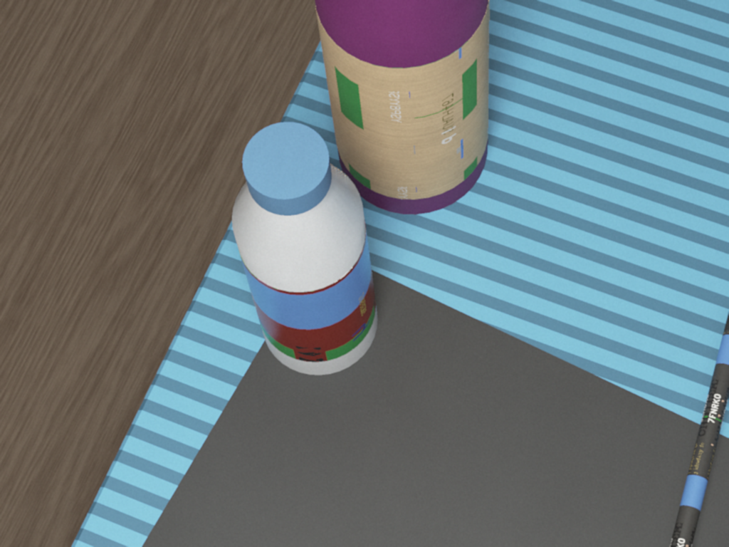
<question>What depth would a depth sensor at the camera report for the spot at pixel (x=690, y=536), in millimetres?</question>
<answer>About 701 mm.</answer>
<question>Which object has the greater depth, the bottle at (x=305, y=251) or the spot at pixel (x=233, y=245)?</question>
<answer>The spot at pixel (x=233, y=245).</answer>
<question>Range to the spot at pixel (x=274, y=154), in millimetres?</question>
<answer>About 623 mm.</answer>
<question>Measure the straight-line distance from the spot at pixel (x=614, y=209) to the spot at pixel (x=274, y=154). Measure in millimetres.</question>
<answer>About 200 mm.</answer>
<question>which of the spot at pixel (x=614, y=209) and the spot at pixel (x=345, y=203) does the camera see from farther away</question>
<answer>The spot at pixel (x=614, y=209).</answer>
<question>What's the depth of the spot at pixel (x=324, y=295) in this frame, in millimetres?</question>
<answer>About 673 mm.</answer>
